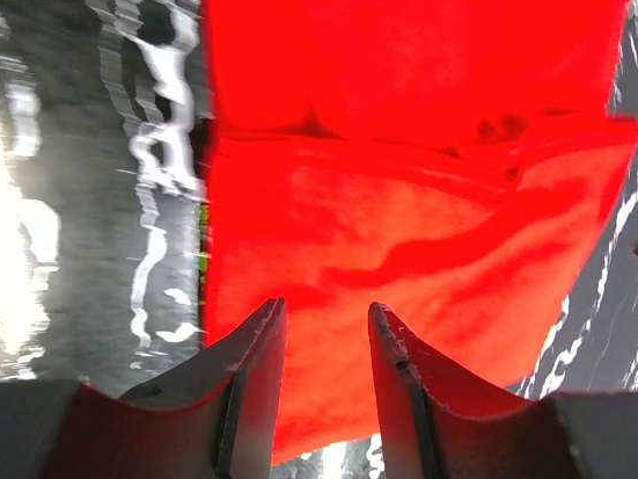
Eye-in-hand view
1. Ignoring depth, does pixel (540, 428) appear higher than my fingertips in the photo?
No.
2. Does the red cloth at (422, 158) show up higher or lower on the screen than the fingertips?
The red cloth at (422, 158) is higher in the frame.
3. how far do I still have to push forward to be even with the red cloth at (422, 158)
Something like 3.5 in.
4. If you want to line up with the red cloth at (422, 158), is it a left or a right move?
Easy: right.
